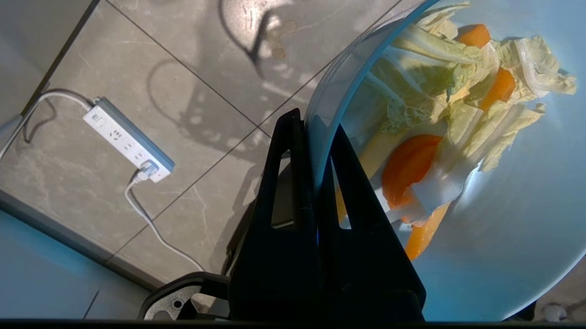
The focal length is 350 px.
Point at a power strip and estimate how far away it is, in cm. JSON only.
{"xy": [105, 117], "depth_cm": 71.9}
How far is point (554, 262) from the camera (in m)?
0.156
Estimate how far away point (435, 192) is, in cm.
12.0
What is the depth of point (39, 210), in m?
0.934
